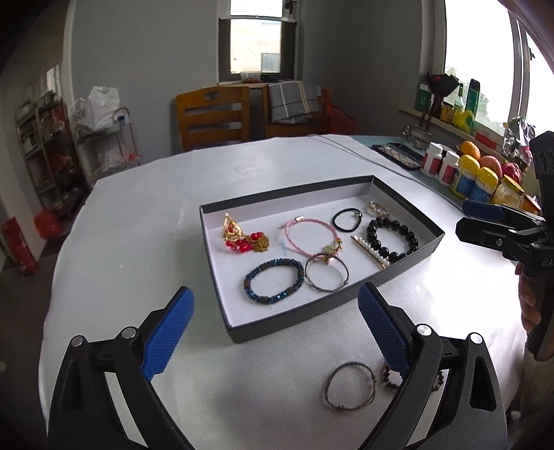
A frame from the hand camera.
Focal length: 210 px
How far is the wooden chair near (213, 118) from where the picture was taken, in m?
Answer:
Roughly 1.027 m
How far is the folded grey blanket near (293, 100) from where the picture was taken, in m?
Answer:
Roughly 1.039 m
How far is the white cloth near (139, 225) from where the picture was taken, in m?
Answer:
Roughly 0.288 m
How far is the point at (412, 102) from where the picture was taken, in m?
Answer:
Roughly 0.786 m
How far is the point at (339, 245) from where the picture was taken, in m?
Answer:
Roughly 0.253 m
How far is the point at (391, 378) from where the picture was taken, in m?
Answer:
Roughly 0.136 m
